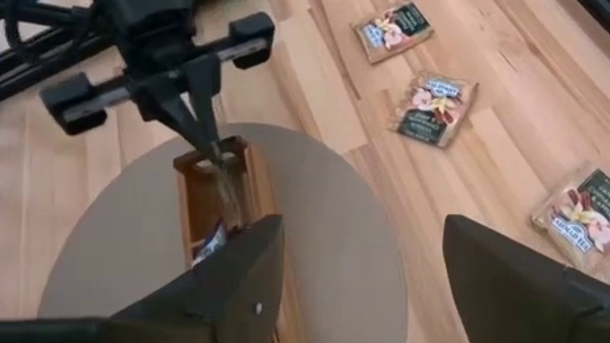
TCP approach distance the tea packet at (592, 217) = 0.20 m
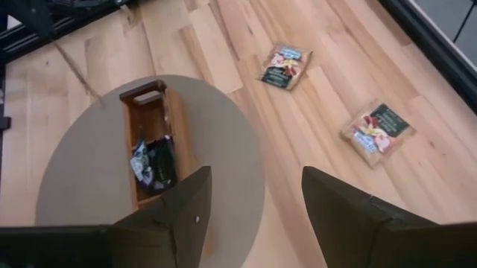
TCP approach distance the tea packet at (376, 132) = 0.20 m
